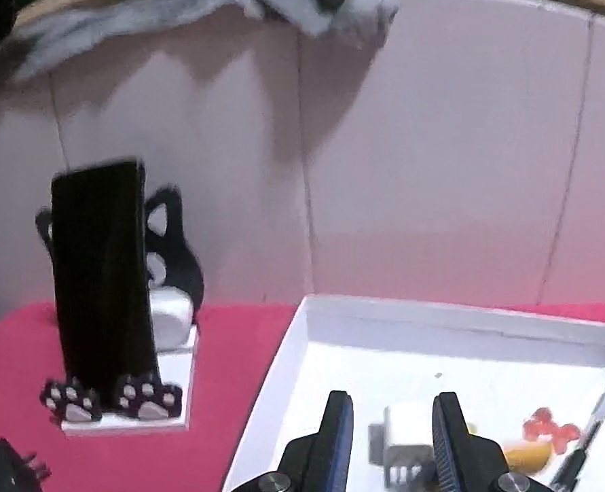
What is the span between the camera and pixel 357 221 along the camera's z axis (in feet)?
1.015

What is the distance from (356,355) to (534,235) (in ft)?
0.559

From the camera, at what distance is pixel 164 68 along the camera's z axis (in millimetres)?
266

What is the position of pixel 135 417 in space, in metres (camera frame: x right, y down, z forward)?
(-0.115, 0.106, 0.245)

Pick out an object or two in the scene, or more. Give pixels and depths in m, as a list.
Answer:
- red bow clip (552,429): 0.214 m
- white plug (406,426): 0.209 m
- white tray (287,378): 0.260 m
- pen (572,467): 0.181 m
- black phone (104,276): 0.256 m

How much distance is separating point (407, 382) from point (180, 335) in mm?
167

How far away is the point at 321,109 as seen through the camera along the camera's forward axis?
272 mm

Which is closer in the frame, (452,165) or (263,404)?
(263,404)

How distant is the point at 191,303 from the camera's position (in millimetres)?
310

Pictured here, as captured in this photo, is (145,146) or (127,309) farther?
(145,146)

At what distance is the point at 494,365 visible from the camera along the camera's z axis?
0.881ft

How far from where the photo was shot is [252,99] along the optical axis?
0.897ft

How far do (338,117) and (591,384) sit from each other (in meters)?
0.264

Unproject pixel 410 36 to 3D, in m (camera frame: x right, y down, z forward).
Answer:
(0.062, -0.138, 0.242)

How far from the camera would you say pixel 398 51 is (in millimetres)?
248

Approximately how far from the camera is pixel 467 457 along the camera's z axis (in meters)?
0.078

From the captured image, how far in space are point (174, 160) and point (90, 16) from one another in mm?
139

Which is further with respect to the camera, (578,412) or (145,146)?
(145,146)
